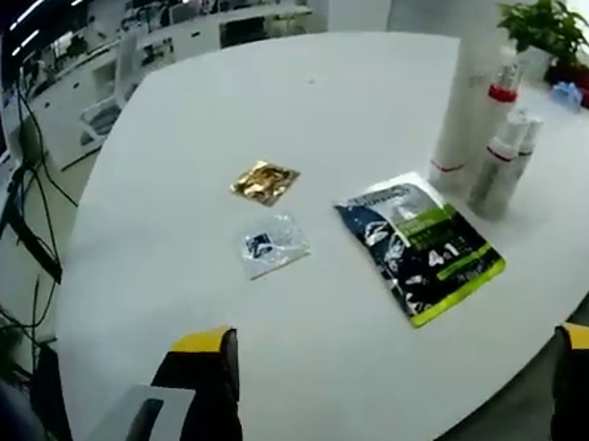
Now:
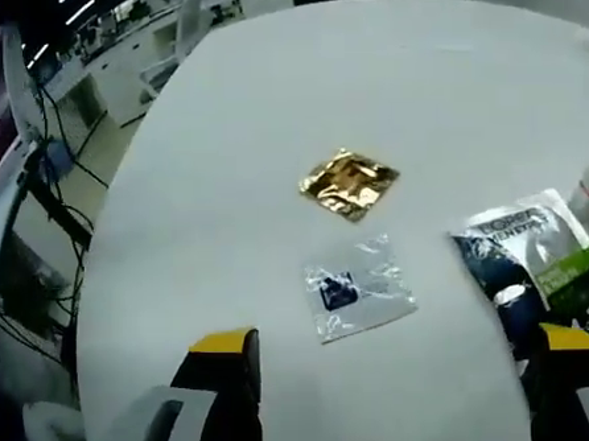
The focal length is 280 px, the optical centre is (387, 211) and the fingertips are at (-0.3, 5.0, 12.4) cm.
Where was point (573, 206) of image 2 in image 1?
[431, 180]
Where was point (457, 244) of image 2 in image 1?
[338, 211]
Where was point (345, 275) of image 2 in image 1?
[263, 235]
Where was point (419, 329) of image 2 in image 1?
[314, 263]
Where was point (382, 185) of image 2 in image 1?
[287, 181]
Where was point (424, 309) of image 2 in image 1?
[317, 251]
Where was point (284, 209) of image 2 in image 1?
[221, 203]
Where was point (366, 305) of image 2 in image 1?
[278, 253]
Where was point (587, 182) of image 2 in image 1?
[435, 159]
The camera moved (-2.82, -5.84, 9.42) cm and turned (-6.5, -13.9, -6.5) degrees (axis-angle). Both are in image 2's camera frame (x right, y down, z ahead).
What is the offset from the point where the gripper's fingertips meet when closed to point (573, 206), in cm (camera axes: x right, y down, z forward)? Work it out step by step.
Match in image 1: (431, 180)
Lens distortion: too large to triangulate
Depth by eye: about 20.6 cm
Right of the camera: about 16.3 cm
Down from the camera: about -0.5 cm
From the fingertips = (right, down, depth) - fingertips = (16.3, -0.5, 20.6) - (-0.3, 5.0, 12.4) = (16.6, -5.5, 8.2) cm
Between the fingers? no
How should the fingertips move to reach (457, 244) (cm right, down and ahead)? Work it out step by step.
Match in image 1: (338, 211)
Lens distortion: small
Corrected for the turn = (338, 211) rotated by (6.5, 13.9, 6.5) degrees = (408, 178)
Disparity in y = 178 - 244 = -66 px
Pixels from centre = 178 - 211 = -33 px
Depth = (focal length * move down - pixels from centre * move ahead) / disparity = (280 * (-5.84) - (-33) * 9.42) / (-66) = (-1635.2 - (-310.86)) / (-66) = -1324.34 / (-66) = 20.1 cm
Right of the camera: about 5.2 cm
Down from the camera: about 2.5 cm
From the fingertips = (right, down, depth) - fingertips = (5.2, 2.5, 20.1) - (-0.3, 5.0, 12.4) = (5.5, -2.5, 7.7) cm
Between the fingers? no
